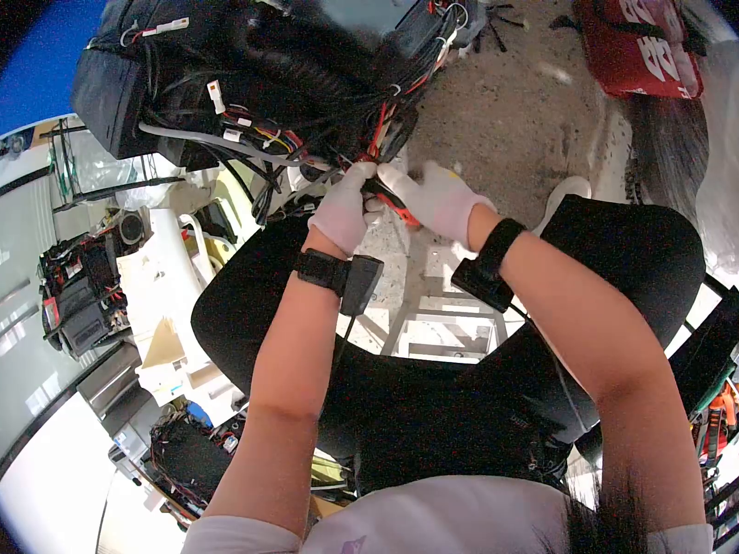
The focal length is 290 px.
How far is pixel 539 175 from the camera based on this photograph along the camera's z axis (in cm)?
56.8

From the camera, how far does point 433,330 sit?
81.8 centimetres

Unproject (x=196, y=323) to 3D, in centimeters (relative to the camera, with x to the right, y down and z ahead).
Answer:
(-24.1, 6.2, 34.1)

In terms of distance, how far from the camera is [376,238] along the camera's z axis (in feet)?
2.500

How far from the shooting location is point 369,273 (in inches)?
12.68

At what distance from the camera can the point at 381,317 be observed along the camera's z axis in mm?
849

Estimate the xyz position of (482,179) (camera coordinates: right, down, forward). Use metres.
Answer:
(0.272, -0.243, 0.632)

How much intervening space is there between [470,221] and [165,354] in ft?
3.909

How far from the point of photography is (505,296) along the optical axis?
271 mm

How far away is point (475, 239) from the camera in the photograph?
0.246 metres

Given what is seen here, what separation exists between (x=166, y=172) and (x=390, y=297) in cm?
90.7

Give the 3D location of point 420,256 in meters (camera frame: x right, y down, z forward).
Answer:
(0.134, -0.053, 0.742)

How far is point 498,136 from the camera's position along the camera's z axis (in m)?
0.573

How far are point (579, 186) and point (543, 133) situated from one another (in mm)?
150

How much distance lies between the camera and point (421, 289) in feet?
2.539

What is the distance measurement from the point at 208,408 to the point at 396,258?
2.018 feet
